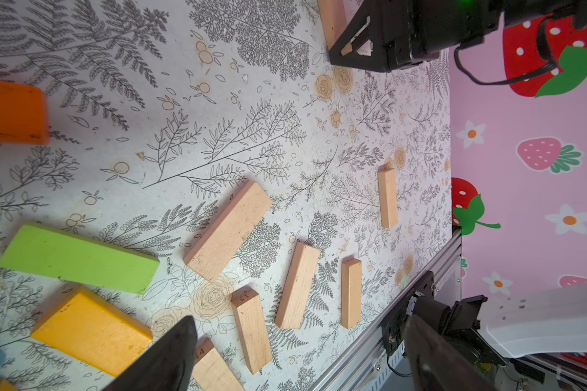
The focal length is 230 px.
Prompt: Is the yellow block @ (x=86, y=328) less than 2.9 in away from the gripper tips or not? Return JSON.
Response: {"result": false}

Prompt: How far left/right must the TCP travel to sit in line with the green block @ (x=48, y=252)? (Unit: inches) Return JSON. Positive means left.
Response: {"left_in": 6.0}

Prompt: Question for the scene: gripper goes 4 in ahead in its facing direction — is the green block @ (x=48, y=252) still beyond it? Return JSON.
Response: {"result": false}

